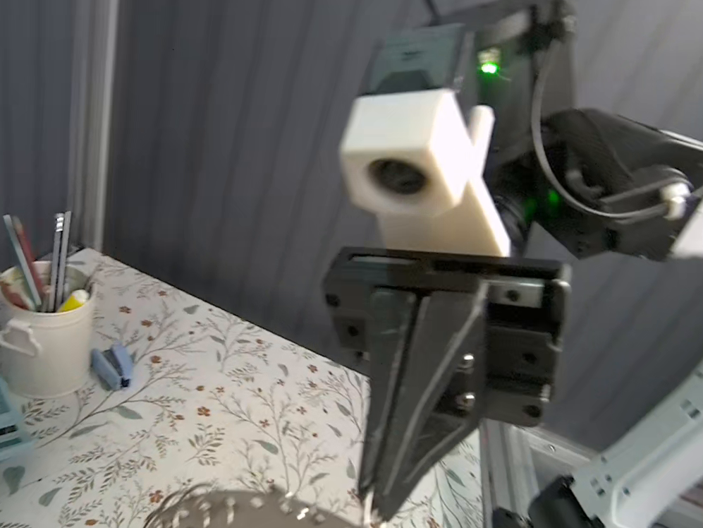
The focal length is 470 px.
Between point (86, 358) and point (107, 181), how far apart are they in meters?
0.35

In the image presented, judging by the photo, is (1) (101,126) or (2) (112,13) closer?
(2) (112,13)

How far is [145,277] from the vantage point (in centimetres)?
76.5

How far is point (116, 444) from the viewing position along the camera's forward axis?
0.49 m

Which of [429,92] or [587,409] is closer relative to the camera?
[429,92]

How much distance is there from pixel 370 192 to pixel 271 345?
0.60m

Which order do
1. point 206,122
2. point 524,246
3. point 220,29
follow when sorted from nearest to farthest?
point 524,246 → point 220,29 → point 206,122

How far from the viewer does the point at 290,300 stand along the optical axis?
0.80 m

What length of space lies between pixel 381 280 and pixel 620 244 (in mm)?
147

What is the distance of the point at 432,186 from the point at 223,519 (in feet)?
0.38

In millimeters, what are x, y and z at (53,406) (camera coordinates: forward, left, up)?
(499, 337, -150)

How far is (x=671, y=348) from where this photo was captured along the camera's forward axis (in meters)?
0.73

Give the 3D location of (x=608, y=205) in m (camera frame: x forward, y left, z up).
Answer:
(0.262, -0.132, 0.026)

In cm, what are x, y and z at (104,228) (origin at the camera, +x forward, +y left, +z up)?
(81.0, 43.2, 5.5)

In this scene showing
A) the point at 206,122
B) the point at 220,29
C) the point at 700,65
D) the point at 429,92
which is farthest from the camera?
the point at 206,122

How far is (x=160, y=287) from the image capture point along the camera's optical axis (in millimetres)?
754

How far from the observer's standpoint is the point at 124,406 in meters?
0.53

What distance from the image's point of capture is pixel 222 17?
0.66 meters

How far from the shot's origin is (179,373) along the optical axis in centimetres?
61.5

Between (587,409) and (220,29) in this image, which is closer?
(220,29)

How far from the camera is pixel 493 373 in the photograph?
0.21 meters

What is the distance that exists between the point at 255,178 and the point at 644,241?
565 millimetres

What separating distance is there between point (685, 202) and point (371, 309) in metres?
0.19
